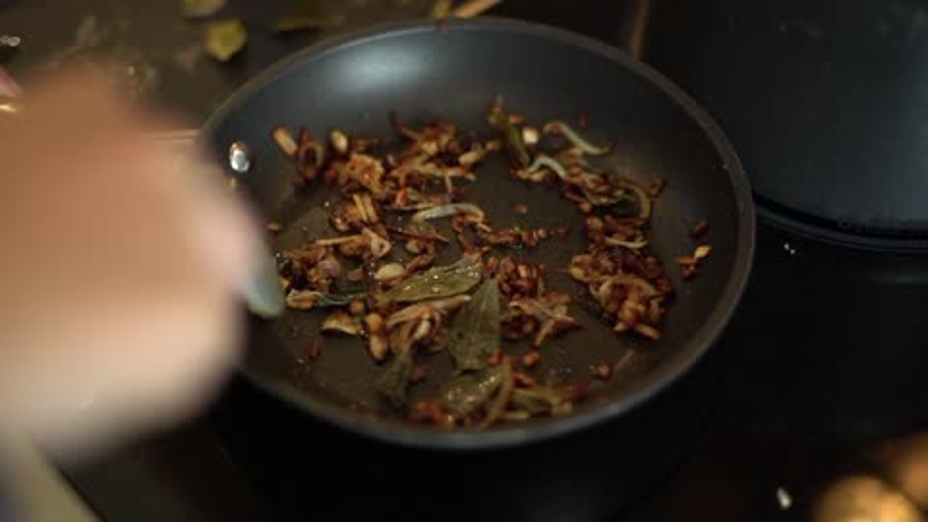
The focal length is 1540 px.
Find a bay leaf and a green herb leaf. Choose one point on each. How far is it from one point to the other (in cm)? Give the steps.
Bay leaf: at (476, 329), depth ≈ 65.9 cm
Green herb leaf: at (435, 283), depth ≈ 68.3 cm
Difference across the image ≈ 2.6 cm
Depth difference = 68.3 − 65.9 = 2.4 cm
Straight-line distance = √(difference across the image² + depth difference²) = √(2.6² + 2.4²) = 3.5 cm
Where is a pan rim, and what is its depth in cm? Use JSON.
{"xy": [573, 420], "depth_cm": 57.3}
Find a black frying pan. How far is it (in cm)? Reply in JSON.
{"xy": [464, 101], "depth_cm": 77.8}
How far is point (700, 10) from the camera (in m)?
0.710
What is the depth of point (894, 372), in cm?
67.9
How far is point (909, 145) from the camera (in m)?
0.674
